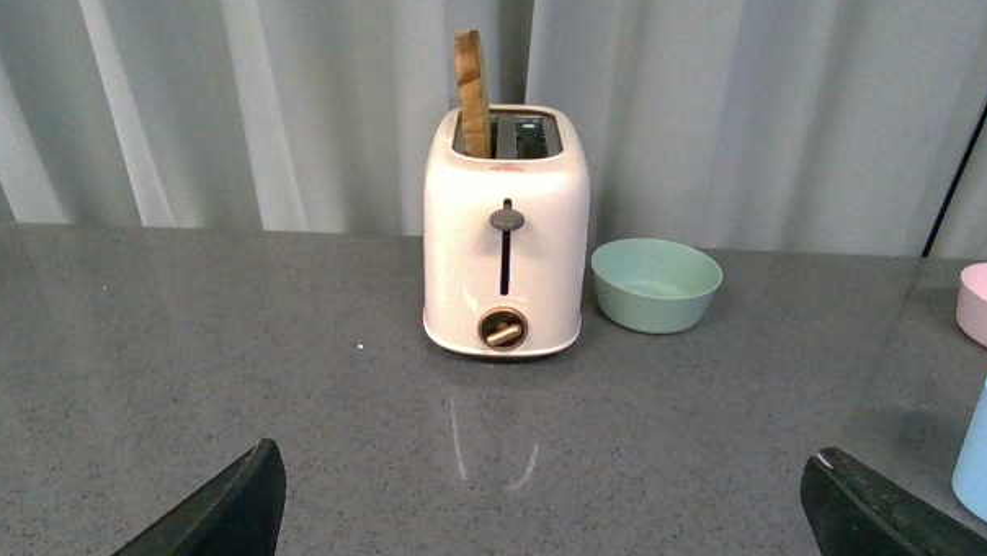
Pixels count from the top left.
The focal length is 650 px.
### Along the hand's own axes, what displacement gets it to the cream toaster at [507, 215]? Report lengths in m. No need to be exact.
right 0.01 metres / down 0.09 metres / forward 0.35 metres

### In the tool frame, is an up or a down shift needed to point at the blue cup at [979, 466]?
down

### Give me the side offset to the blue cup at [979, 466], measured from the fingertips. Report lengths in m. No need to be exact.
right 0.31 metres

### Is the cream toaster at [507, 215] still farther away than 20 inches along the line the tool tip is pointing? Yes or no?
no

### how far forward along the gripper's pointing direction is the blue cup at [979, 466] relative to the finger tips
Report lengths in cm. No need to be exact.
23 centimetres

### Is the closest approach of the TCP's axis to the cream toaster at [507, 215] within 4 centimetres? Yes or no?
no

